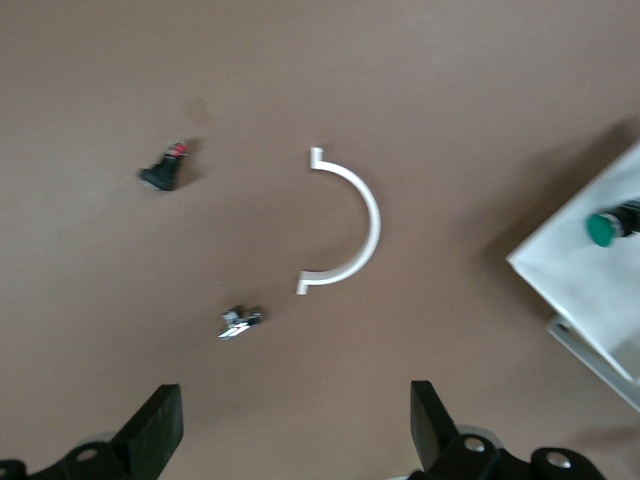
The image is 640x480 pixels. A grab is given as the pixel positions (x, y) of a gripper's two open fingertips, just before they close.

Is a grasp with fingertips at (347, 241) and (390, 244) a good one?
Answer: Yes

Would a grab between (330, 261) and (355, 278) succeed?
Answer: No

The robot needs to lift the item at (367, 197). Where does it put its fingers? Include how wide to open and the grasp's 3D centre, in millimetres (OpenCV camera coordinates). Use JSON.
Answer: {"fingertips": [[360, 229], [384, 232]], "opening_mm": 32, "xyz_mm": [65, -17, 512]}

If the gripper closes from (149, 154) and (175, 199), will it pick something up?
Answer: Yes

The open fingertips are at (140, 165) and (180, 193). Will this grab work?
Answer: Yes

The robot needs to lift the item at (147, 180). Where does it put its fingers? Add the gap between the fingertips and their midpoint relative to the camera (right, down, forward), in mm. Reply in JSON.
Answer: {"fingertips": [[156, 150], [188, 179]], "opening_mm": 50, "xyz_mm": [-186, -98, 477]}

